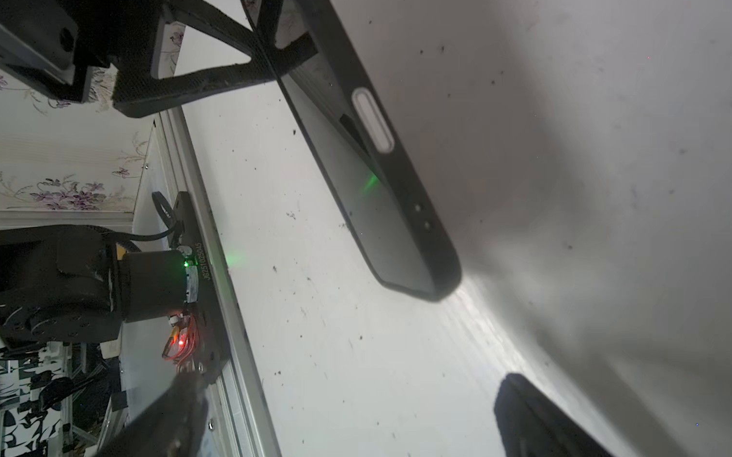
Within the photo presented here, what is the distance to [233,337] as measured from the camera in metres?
0.289

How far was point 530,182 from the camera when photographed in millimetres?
115

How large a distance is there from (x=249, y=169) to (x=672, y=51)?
254mm

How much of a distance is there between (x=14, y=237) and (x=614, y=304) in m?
0.375

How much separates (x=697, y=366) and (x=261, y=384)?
0.838 feet

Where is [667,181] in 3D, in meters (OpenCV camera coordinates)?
(0.080, -0.012, 0.091)

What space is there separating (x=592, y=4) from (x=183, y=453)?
169mm

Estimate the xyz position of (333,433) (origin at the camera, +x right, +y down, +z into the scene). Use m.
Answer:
(-0.019, 0.108, 0.194)

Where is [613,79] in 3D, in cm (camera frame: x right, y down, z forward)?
(7.2, -4.1, 9.7)

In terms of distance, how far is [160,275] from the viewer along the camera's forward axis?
1.003ft

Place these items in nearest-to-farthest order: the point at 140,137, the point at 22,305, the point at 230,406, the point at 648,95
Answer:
1. the point at 648,95
2. the point at 22,305
3. the point at 230,406
4. the point at 140,137

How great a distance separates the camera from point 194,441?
0.093m

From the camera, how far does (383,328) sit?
0.543 feet

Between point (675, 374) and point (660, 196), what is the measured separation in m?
0.044

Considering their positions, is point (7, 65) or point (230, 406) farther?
point (230, 406)

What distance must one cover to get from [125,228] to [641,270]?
0.784 m

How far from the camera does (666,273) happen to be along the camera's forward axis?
9.3 centimetres

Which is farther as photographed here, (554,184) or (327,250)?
(327,250)

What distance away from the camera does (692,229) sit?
89 mm

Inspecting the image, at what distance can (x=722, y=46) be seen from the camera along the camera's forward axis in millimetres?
82

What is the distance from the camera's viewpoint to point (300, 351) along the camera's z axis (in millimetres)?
216

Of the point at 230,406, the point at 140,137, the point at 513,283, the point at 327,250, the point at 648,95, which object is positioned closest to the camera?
the point at 648,95

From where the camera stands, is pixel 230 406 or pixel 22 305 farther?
pixel 230 406
